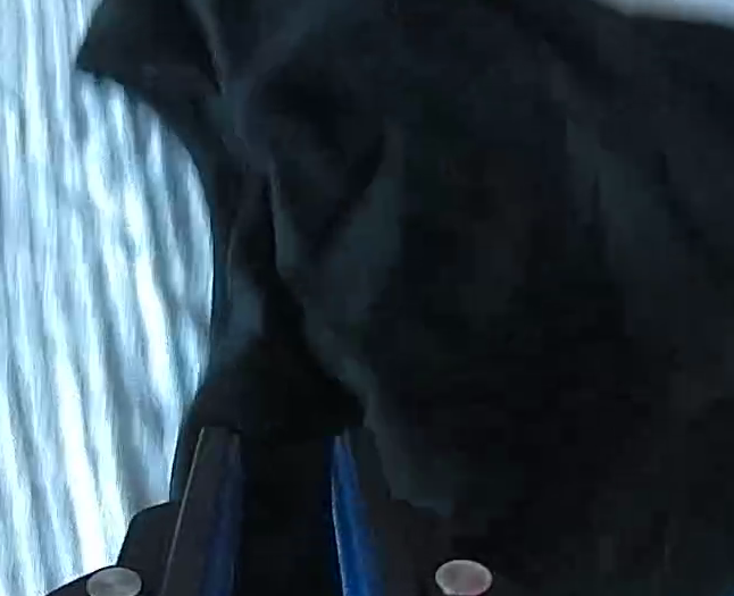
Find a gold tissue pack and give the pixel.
I don't see a gold tissue pack.
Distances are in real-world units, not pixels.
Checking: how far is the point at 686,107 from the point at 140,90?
0.175 m.
